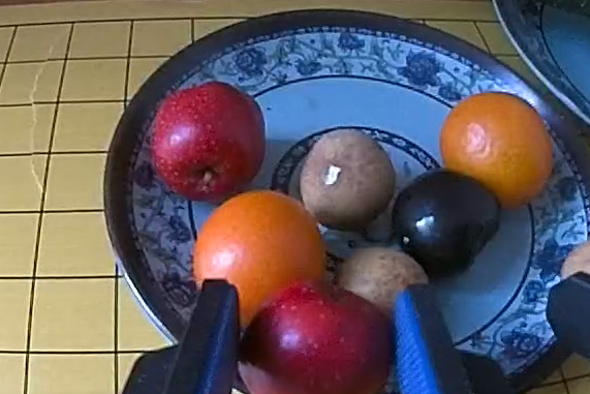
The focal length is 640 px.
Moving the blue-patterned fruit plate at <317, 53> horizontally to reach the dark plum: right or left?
Right
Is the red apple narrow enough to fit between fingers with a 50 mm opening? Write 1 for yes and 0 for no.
1
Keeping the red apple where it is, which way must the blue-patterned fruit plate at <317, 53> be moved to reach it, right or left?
Left
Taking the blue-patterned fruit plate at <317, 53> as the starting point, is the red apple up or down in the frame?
Down
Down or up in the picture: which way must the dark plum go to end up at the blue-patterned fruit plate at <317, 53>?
Up
